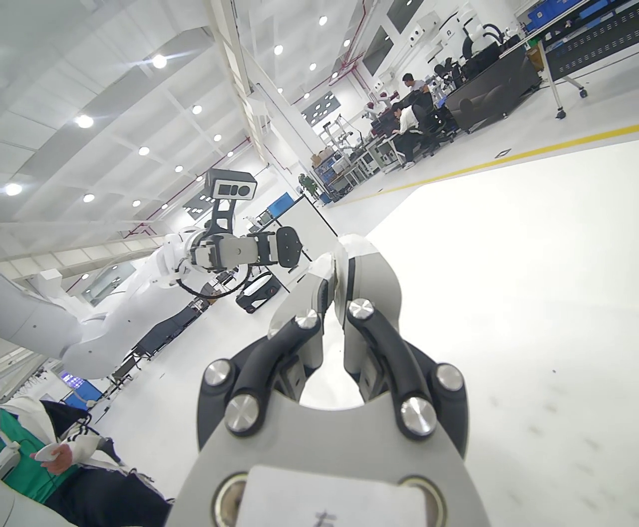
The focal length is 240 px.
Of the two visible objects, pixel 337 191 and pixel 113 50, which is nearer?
pixel 113 50

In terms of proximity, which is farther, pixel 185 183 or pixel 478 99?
pixel 185 183

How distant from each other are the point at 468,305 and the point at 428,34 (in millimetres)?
6885

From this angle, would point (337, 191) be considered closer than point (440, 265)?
No

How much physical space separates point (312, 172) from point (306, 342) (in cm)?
679.8

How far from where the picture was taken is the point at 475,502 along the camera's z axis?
0.05m

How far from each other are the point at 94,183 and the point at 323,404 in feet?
19.27

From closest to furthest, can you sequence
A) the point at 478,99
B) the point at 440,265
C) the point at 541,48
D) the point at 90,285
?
the point at 440,265, the point at 541,48, the point at 478,99, the point at 90,285

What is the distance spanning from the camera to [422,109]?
4.57m

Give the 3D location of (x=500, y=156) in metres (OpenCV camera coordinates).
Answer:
(1.908, -1.016, 2.507)

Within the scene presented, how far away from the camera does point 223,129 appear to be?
5.83 m

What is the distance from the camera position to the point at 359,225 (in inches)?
160.94

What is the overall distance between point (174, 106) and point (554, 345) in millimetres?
5556

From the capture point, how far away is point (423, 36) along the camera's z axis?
193.50 inches

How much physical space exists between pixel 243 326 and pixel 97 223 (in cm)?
443.8

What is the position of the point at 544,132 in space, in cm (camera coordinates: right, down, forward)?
(215.5, -115.1, 219.4)

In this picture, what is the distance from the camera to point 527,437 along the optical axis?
0.14 m

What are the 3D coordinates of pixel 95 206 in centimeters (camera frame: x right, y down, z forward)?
(-469.8, -91.2, 453.7)

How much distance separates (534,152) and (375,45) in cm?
652.3

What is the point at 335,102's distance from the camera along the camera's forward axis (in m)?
7.01

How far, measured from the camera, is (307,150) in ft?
19.91

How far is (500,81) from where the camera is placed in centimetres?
349.4

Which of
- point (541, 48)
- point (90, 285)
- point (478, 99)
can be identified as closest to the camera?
point (541, 48)
